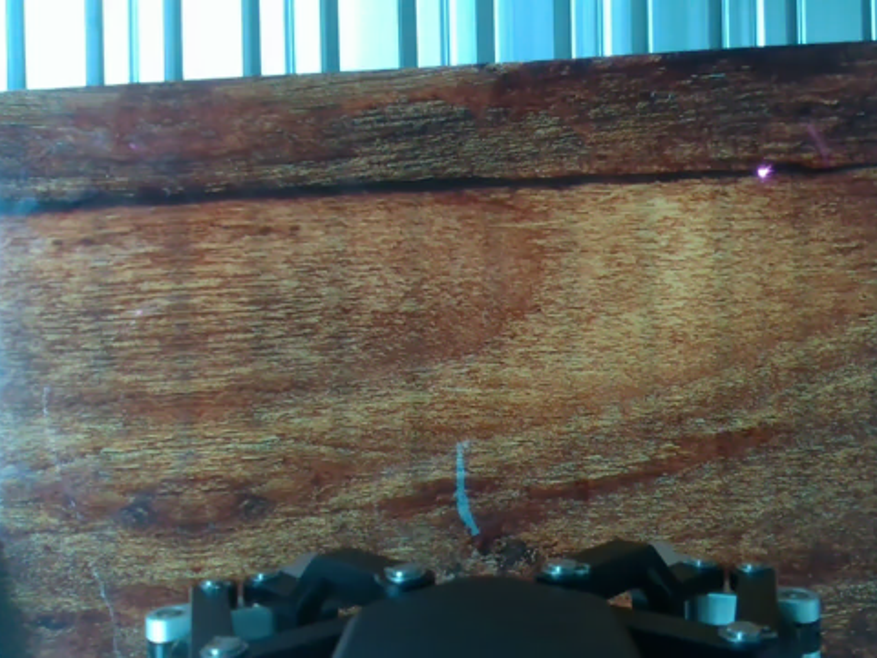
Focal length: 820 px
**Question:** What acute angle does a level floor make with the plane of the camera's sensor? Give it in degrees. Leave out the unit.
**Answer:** 3

